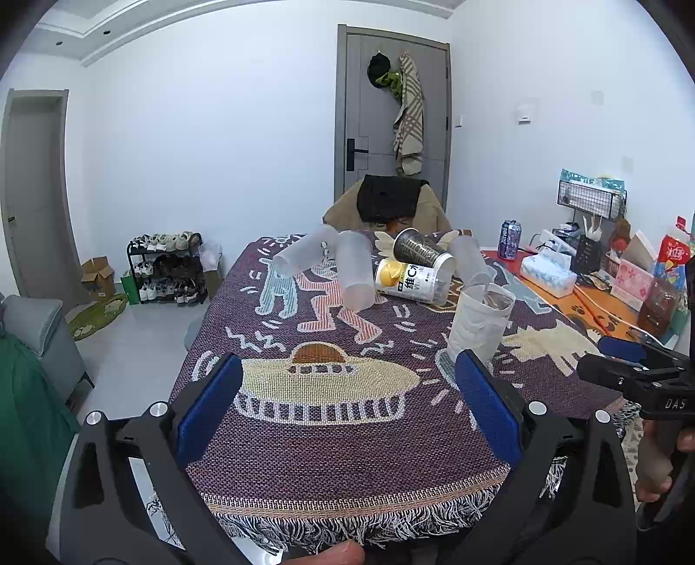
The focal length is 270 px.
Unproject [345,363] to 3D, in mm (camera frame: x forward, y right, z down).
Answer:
(330, -3, 108)

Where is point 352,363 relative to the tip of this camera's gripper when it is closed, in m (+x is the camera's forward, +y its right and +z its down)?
(0.200, 0.006, 0.073)

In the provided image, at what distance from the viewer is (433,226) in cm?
107.2

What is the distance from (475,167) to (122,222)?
2.77 meters

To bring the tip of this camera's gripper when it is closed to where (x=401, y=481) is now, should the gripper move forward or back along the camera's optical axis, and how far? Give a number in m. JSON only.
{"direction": "forward", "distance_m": 0.052}

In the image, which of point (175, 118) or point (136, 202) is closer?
point (175, 118)

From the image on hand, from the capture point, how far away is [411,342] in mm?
370

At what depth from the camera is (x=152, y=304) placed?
1792mm

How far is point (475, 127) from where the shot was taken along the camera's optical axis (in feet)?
4.74

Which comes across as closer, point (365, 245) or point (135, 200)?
point (365, 245)

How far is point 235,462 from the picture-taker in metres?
0.19

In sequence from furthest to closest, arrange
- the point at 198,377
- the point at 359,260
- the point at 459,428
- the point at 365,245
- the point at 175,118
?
the point at 175,118, the point at 365,245, the point at 359,260, the point at 198,377, the point at 459,428

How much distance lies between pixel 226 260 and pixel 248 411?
1.91 meters

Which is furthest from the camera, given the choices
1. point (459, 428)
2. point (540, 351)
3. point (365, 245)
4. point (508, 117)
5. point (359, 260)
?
point (508, 117)

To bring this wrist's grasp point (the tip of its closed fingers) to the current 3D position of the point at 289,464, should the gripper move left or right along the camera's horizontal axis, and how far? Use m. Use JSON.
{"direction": "left", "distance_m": 0.054}

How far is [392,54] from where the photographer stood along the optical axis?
1448mm

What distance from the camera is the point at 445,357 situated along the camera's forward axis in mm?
338

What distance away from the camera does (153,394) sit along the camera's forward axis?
103.6 cm

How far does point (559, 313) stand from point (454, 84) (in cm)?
197.8

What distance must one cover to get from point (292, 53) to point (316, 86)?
1.110 feet

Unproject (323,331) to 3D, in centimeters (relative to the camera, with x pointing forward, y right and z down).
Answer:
(39.1, -3.6, 7.8)

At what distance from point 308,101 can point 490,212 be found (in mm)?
1429

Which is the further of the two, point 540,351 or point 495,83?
point 495,83

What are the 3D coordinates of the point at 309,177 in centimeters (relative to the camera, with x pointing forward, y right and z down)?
(179.7, -27.2, -71.6)

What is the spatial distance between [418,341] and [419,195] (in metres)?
0.92

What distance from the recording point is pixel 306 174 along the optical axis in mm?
1785

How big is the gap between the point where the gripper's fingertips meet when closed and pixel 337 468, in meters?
0.15
